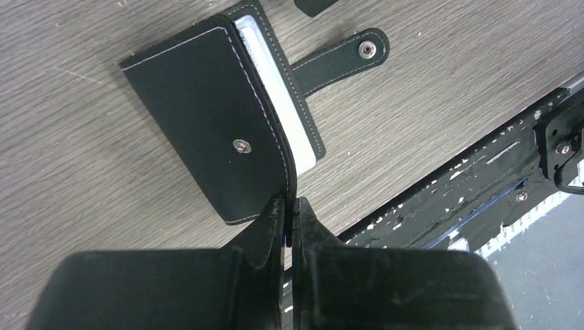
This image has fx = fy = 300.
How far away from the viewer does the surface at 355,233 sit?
9.4 in
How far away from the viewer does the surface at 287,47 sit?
6.8 in
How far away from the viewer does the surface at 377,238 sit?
9.7 in
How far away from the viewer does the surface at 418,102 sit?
8.5 in
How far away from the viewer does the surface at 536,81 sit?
9.9 in
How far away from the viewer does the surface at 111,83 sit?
5.9 in
